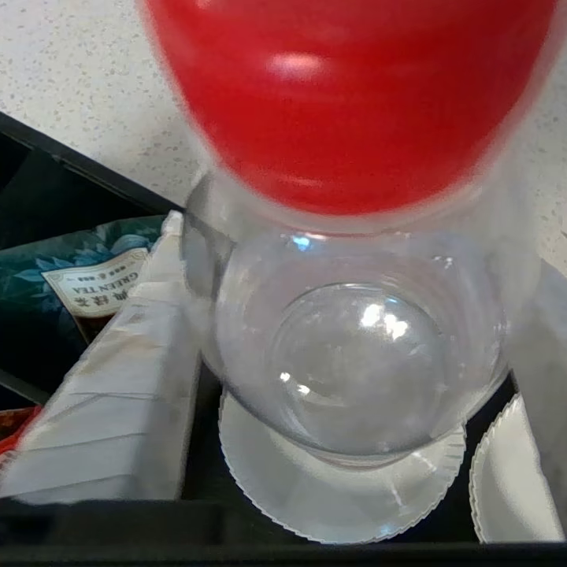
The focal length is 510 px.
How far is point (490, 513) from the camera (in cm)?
19.6
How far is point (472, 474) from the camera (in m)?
0.200
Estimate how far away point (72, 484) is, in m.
0.067
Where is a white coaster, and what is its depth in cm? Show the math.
Pixel: (305, 496)
Edge pixels: (225, 460), (446, 492)
Size in pixels = √((446 − 225)² + (492 − 460)²) = 223 px
Actual size ≈ 9.0 cm
Depth = focal length × actual size ÷ size in pixels = 510 × 9.0 ÷ 223 = 20.6 cm
